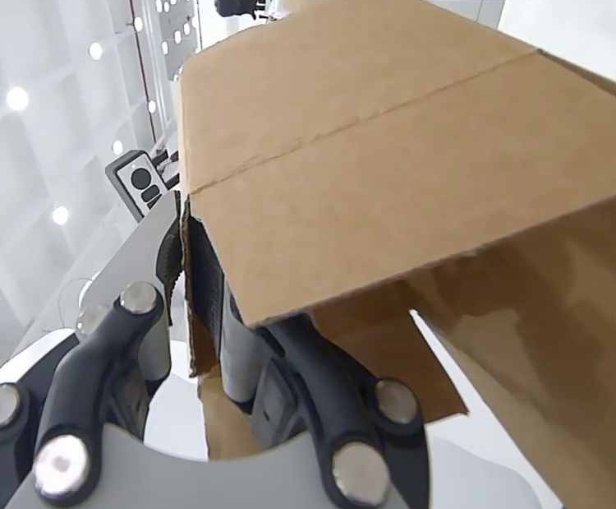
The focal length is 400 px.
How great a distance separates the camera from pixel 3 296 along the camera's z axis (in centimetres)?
423.3

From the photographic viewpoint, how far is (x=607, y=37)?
0.383 metres

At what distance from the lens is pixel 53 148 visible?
16.218 feet

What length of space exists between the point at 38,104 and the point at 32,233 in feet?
5.834

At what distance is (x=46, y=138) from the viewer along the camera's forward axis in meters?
4.791

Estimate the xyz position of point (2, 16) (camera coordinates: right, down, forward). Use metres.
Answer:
(-3.801, -2.956, 3.956)

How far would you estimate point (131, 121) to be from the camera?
6.337 meters

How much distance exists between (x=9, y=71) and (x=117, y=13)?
7.933 ft

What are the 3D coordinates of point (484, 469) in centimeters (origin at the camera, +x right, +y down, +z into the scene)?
(18.0, 22.4, 47.4)

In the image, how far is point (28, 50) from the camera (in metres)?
4.383

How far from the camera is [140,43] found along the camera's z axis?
6.116 meters

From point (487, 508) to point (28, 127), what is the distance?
589.5 cm

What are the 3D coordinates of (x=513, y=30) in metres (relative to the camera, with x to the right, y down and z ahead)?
(0.280, -0.302, 0.552)

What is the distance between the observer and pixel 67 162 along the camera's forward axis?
5.204 meters

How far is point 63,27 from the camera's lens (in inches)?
189.97
